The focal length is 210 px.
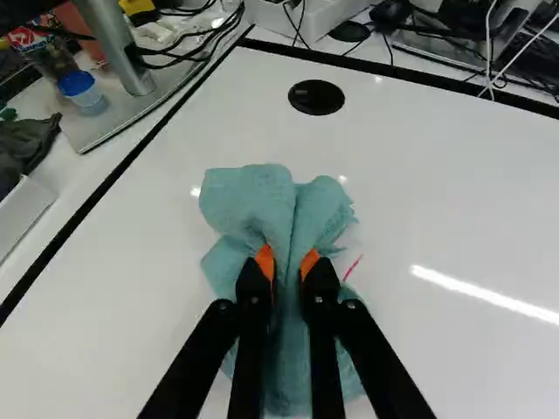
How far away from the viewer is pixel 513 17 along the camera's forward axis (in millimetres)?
296

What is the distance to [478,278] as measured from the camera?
0.192 meters

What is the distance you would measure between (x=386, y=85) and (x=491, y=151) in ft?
0.588

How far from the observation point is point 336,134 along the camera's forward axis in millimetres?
275

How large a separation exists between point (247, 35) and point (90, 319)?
0.500 metres

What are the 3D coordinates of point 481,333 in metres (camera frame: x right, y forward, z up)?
(0.163, 0.170, -0.098)

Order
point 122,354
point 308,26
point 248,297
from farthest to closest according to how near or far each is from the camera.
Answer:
point 308,26 > point 122,354 > point 248,297

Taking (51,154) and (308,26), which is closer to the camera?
(51,154)

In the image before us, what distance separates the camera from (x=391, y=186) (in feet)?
0.780

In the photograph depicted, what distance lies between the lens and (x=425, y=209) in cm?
22.5

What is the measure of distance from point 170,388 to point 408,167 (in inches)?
11.42

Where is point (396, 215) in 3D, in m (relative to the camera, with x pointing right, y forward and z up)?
(0.115, 0.220, 0.003)

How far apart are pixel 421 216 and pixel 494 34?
0.370 metres

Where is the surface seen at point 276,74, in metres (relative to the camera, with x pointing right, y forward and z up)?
(-0.017, 0.340, 0.234)

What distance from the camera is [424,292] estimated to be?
0.184 meters

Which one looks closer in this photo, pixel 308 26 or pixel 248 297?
pixel 248 297

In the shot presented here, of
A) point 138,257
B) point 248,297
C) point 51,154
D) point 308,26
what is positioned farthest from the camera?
point 308,26

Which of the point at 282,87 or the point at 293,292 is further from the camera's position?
the point at 282,87

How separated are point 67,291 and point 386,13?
652mm

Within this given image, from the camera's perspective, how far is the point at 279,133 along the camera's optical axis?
27.9cm

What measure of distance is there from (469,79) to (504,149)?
156 mm

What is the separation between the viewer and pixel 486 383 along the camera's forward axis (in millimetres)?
154

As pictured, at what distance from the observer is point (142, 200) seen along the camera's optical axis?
0.238 meters
